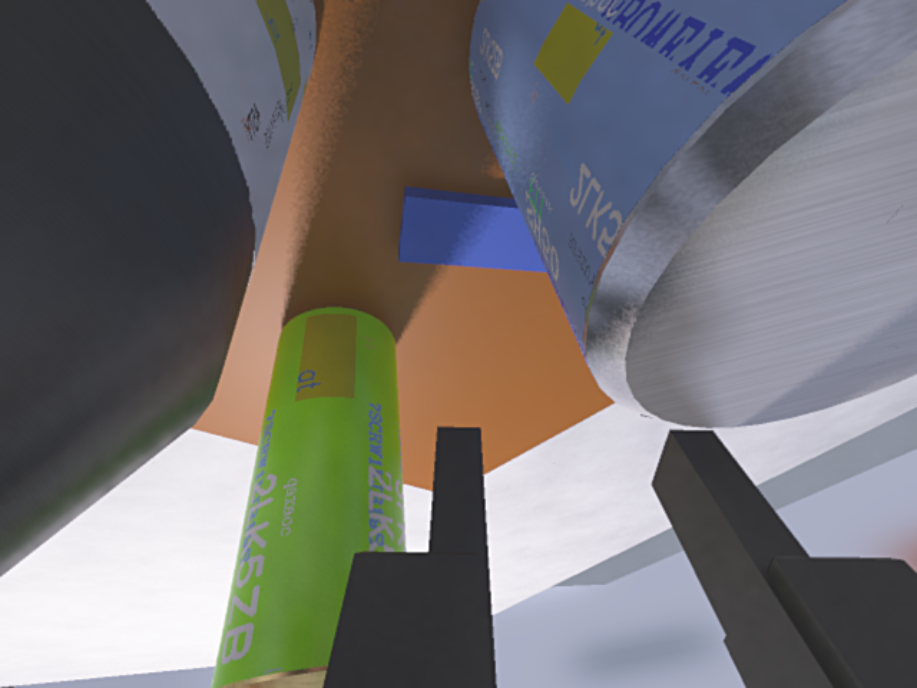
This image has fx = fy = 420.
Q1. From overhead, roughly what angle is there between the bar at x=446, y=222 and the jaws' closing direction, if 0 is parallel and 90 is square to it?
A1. 11°.

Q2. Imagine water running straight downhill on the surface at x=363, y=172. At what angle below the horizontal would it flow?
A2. 0°.

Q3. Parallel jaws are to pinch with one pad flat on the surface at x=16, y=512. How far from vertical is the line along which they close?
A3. 60°.

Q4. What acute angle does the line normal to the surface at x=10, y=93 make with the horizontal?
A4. 30°.

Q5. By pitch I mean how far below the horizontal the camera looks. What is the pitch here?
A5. 41°.

